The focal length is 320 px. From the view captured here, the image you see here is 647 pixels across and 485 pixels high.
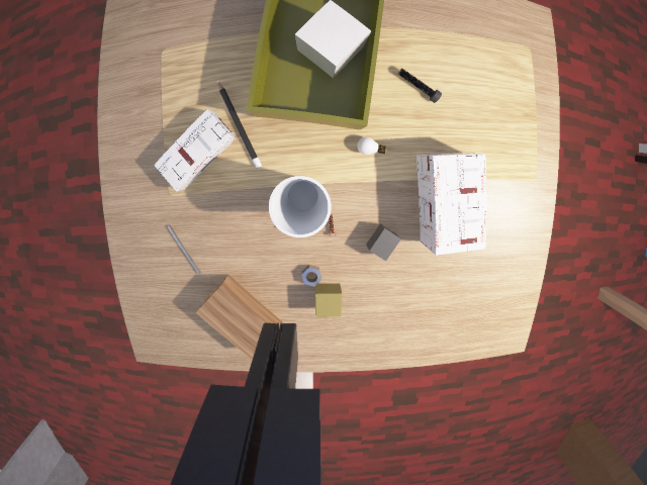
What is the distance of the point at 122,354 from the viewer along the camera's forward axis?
138.7cm

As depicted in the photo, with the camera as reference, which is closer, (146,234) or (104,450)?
(146,234)

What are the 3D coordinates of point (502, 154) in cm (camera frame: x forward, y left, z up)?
(42.0, -26.9, 13.2)

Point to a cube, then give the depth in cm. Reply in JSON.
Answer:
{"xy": [328, 300], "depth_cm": 43.5}

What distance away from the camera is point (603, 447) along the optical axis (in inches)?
54.42

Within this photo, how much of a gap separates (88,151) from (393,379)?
1767mm

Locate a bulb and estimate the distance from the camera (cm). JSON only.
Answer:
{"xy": [370, 147], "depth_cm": 39.4}

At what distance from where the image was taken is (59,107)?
3.435 feet

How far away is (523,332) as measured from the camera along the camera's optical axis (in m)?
0.508

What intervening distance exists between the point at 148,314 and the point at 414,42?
58.7cm

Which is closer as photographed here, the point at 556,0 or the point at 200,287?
the point at 200,287

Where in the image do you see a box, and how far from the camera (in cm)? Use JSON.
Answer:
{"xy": [194, 151], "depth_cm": 37.8}

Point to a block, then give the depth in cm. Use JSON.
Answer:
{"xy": [383, 241], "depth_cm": 42.1}

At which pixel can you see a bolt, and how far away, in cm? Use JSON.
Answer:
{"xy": [332, 226], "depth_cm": 43.8}

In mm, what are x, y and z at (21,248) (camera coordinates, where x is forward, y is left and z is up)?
(1217, 1646, -30)

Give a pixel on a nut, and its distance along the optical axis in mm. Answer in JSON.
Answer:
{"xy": [315, 279], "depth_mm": 457}

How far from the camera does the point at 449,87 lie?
39.4 cm

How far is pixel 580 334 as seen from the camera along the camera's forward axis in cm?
145.0

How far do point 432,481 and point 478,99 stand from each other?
7.778ft

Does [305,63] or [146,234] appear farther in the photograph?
[146,234]

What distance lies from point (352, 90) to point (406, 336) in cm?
38.1

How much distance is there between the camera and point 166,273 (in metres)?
0.457

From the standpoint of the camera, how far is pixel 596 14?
957mm
